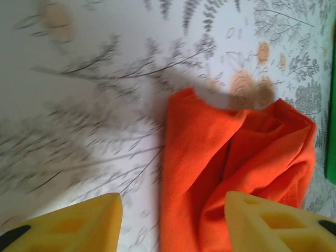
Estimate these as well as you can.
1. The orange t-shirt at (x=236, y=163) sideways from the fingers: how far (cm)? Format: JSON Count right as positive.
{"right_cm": 4.9}
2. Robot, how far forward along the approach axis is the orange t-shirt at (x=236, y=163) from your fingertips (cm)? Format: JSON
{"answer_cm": 5.8}
